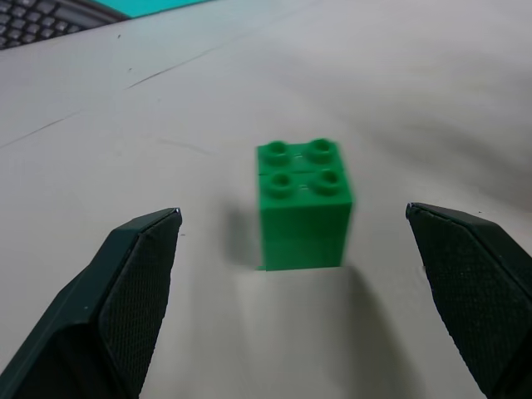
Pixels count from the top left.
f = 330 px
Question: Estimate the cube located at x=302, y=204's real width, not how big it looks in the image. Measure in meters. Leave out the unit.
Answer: 0.028

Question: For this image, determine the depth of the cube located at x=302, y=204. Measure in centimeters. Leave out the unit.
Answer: 10.0

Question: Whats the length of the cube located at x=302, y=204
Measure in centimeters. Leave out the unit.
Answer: 4.6

